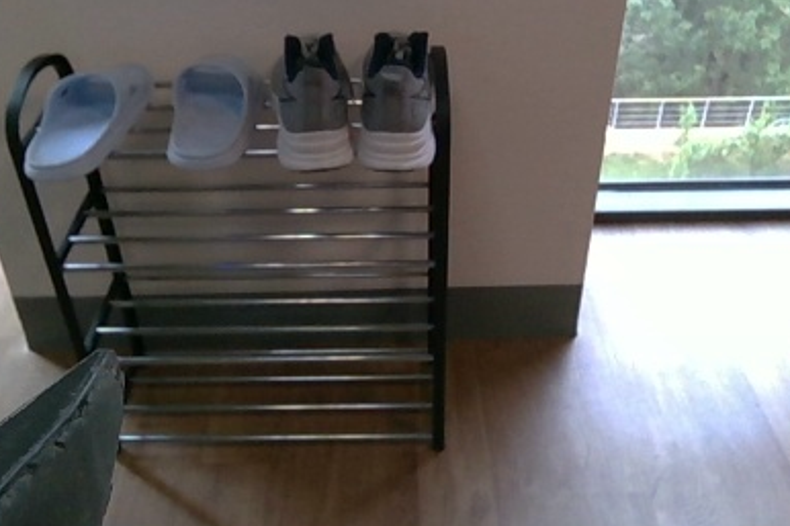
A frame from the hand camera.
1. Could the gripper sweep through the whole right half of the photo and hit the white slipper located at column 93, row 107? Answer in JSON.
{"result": "no"}
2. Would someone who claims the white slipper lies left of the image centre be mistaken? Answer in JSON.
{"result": "no"}
